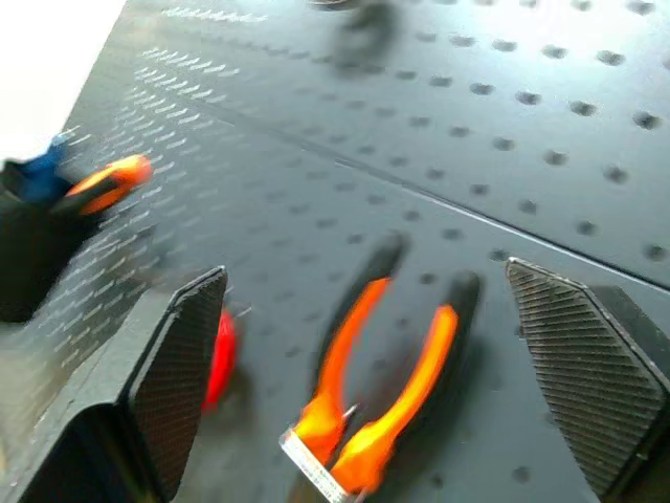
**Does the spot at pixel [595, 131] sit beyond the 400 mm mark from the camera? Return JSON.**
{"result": false}

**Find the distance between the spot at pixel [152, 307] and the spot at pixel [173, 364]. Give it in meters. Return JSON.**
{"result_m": 0.010}

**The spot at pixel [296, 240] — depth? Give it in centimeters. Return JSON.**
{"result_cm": 24.9}

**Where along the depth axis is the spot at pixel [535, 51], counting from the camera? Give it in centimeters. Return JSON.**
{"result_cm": 19.6}

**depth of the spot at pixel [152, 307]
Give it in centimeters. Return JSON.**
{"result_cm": 7.1}

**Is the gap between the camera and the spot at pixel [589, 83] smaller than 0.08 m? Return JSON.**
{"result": false}

